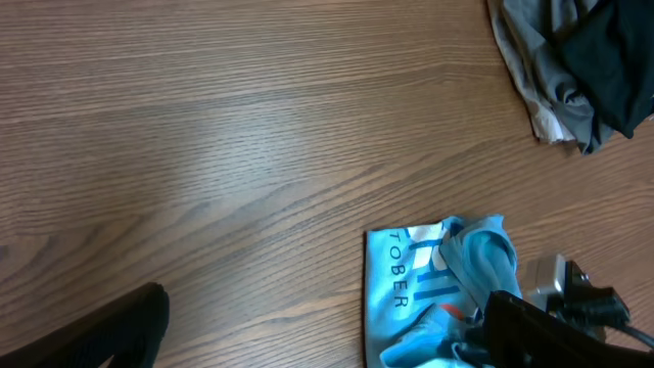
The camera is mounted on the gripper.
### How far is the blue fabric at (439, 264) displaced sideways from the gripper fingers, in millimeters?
Right by 123 millimeters

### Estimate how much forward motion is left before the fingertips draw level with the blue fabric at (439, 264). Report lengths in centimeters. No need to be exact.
Roughly 22 centimeters

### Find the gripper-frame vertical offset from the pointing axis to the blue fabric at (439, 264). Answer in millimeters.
Down by 166 millimeters

